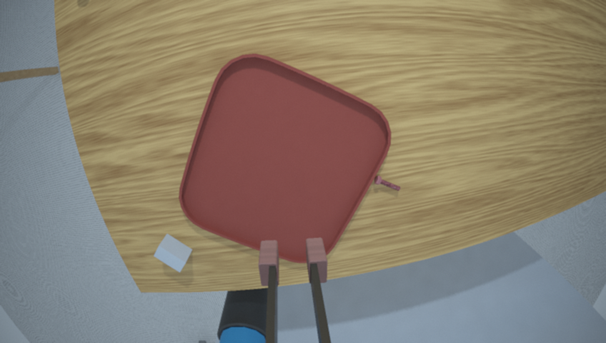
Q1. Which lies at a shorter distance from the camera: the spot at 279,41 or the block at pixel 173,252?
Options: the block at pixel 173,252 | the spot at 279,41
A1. the spot at 279,41

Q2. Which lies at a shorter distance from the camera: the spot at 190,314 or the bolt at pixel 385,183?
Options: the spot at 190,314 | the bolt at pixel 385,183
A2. the bolt at pixel 385,183

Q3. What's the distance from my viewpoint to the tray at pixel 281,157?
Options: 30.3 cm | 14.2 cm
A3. 30.3 cm

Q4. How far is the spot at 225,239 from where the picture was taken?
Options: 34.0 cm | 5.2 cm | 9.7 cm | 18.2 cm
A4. 34.0 cm

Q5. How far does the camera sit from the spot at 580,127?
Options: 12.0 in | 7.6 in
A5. 12.0 in

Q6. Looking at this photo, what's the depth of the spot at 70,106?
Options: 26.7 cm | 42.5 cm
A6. 26.7 cm

